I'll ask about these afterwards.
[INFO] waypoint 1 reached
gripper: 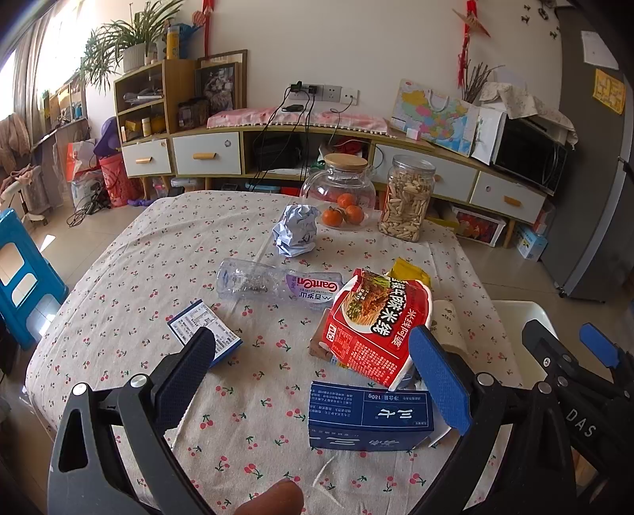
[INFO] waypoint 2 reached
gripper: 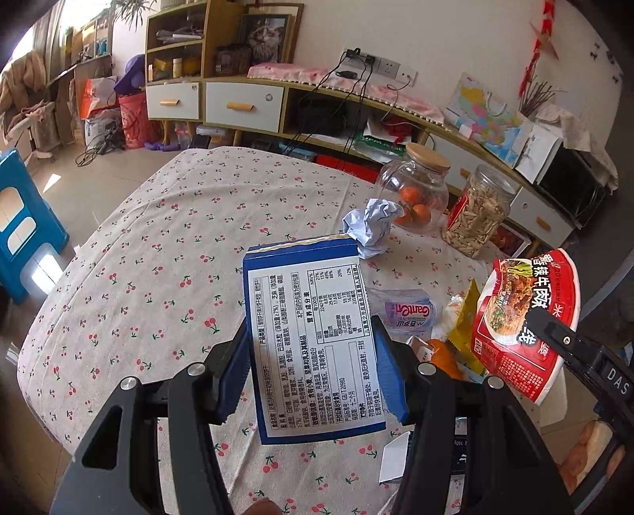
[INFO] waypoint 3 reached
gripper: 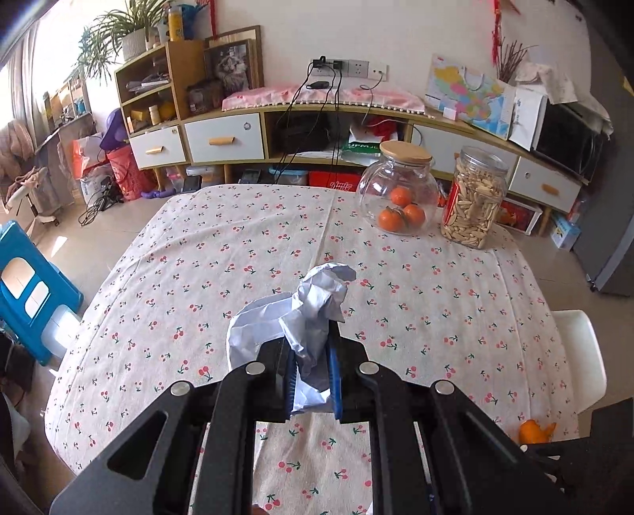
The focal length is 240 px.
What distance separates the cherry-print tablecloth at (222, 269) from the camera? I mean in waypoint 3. Approximately 329 millimetres.
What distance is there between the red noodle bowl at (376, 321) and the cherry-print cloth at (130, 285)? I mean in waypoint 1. Best guess: 375 millimetres.
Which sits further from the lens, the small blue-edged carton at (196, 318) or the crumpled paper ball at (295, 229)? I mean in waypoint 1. The crumpled paper ball lies farther out.
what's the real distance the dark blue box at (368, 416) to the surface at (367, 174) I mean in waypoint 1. About 411 millimetres.
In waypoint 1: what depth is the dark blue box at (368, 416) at Close to 165 millimetres.
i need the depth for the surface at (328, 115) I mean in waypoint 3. I'd say 849 millimetres.
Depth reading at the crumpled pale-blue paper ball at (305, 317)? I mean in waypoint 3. I'd say 100 millimetres.
